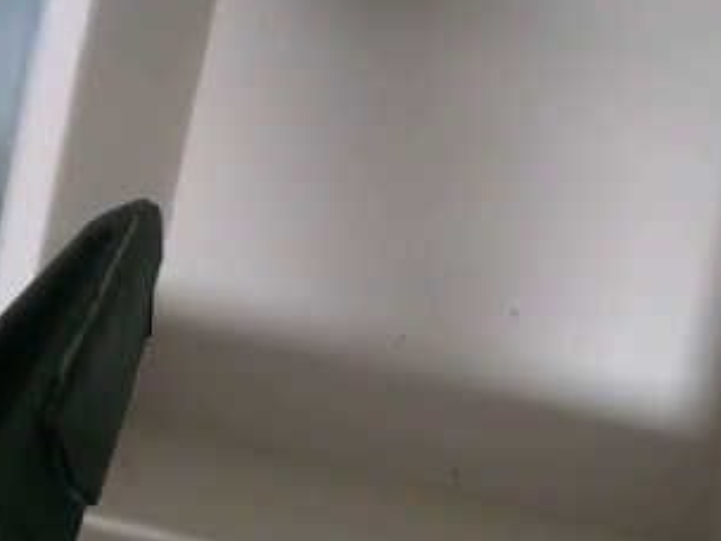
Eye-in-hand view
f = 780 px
Which sits further from the lens, the surface at [340, 480] or the surface at [86, 174]? surface at [340, 480]
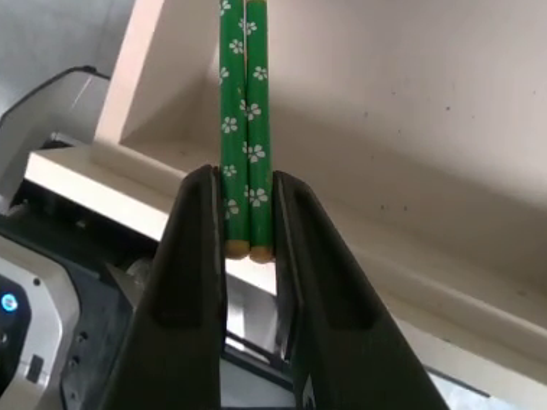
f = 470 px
Which sits further from the lens, the surface at [97, 198] or the surface at [414, 101]? surface at [414, 101]
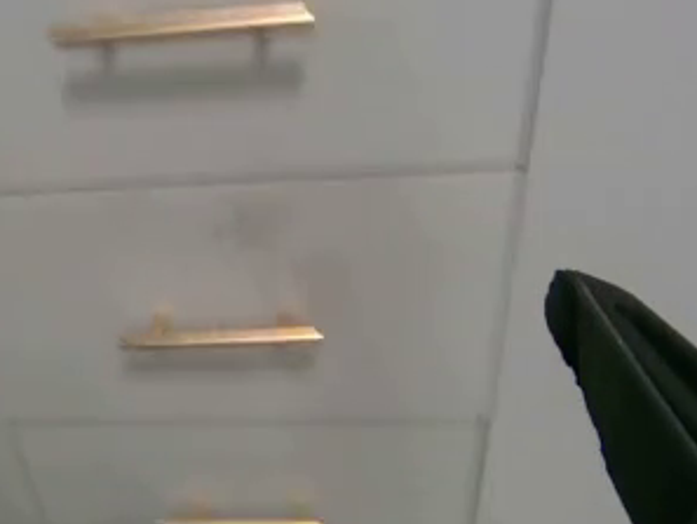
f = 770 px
Which sits further from the lens, the surface at [625, 226] or the surface at [36, 76]? surface at [625, 226]
